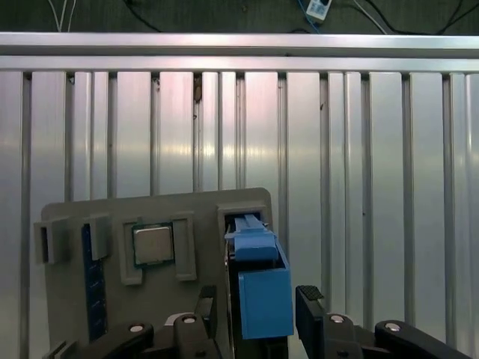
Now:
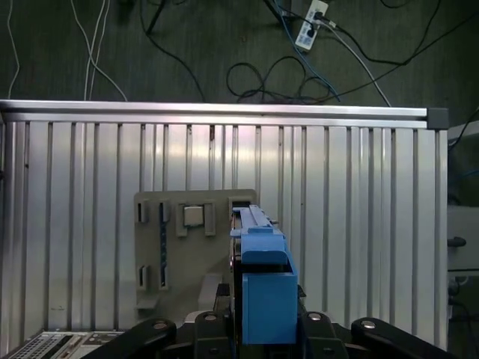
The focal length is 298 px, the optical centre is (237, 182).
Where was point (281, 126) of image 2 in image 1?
[324, 74]
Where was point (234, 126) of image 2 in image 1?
[238, 73]
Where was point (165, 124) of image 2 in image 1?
[111, 72]
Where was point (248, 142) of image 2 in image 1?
[265, 106]
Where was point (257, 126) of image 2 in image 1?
[281, 74]
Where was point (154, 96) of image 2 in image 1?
hidden
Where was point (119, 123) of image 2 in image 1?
[26, 72]
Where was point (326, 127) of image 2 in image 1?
[406, 74]
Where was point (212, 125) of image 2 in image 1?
[198, 72]
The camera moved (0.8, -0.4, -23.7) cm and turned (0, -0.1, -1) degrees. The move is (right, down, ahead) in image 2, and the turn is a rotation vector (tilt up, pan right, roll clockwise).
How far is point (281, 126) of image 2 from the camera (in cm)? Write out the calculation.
Same point in image 1: (324, 74)
Lens distortion: small
Without the rotation = (324, 74) rotated by (0, 0.1, 1) degrees = (326, 75)
Parallax in y = 75 − 126 = -51 px
Pixels from centre = 75 − 182 = -107 px
Depth = (focal length × move down − pixels from centre × move ahead) ÷ parallax = (298 × (-0.4) − (-107) × (-23.7)) ÷ (-51) = (-119.2 − 2535.9) ÷ (-51) = -2655.1 ÷ (-51) = 52.1 cm
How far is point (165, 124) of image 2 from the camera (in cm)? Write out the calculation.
Same point in image 1: (111, 72)
Lens distortion: small
Without the rotation = (111, 72) rotated by (0, 0.1, 1) degrees = (114, 70)
Parallax in y = 70 − 124 = -54 px
Pixels from centre = 70 − 182 = -112 px
Depth = (focal length × move down − pixels from centre × move ahead) ÷ parallax = (298 × (-0.4) − (-112) × (-23.7)) ÷ (-54) = (-119.2 − 2654.4) ÷ (-54) = -2773.6 ÷ (-54) = 51.4 cm
